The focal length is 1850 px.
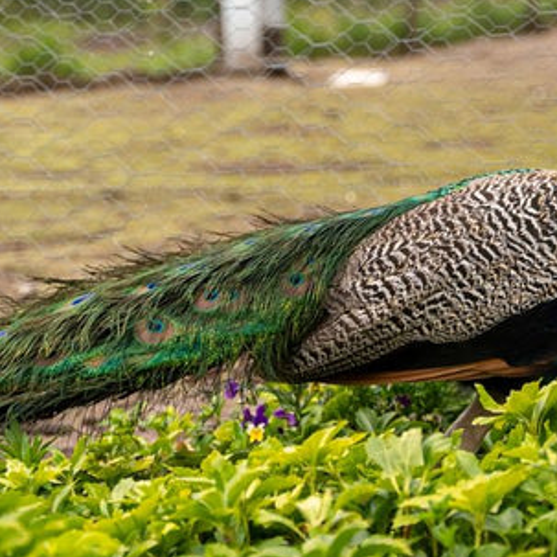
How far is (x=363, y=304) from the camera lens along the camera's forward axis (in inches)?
153

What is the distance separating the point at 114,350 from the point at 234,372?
27 cm

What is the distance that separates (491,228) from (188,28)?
6.77 m

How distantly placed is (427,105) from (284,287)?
524 centimetres

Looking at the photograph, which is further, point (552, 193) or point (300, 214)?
point (300, 214)

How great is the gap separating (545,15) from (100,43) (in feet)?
7.56

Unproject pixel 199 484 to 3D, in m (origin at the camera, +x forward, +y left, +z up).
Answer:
(3.25, 0.14, -0.36)

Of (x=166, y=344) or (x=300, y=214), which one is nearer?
(x=166, y=344)

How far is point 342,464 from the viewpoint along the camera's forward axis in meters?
3.35

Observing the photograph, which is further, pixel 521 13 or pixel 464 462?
pixel 521 13

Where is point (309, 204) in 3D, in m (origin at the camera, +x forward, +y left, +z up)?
(7.18, -0.12, 0.29)

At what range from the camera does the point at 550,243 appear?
3.79m

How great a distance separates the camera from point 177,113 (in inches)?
372

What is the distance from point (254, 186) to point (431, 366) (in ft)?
13.7

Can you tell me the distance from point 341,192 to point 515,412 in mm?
4050

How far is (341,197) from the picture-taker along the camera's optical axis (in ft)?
24.5

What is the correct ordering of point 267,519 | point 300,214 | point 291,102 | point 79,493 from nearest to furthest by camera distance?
point 267,519
point 79,493
point 300,214
point 291,102

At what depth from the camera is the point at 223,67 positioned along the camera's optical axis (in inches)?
407

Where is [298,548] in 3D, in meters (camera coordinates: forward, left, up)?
(2.82, -0.03, -0.41)

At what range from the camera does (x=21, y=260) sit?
7.06 m

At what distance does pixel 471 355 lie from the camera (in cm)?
385

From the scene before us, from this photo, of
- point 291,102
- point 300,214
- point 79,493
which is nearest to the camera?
point 79,493

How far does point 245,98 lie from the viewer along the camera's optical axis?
392 inches
